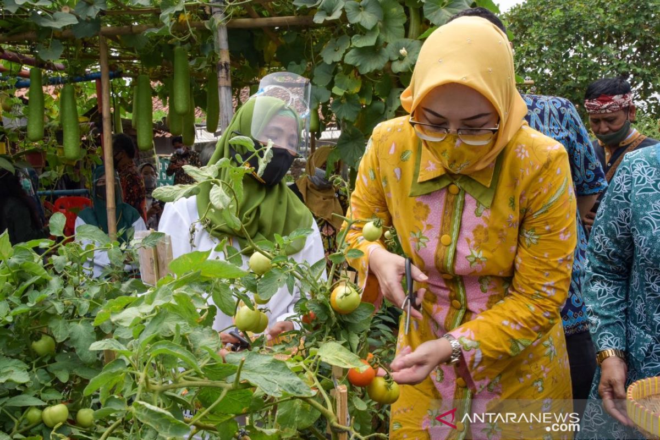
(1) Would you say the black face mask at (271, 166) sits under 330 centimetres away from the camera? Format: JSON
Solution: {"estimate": true}
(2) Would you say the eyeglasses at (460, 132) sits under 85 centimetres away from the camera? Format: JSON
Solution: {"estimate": false}
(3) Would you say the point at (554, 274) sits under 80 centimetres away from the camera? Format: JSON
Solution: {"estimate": false}
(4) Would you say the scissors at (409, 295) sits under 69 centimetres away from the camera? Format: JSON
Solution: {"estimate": false}
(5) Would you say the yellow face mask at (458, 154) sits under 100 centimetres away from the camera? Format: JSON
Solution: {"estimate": false}
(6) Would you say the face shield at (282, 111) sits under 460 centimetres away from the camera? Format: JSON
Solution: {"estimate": true}
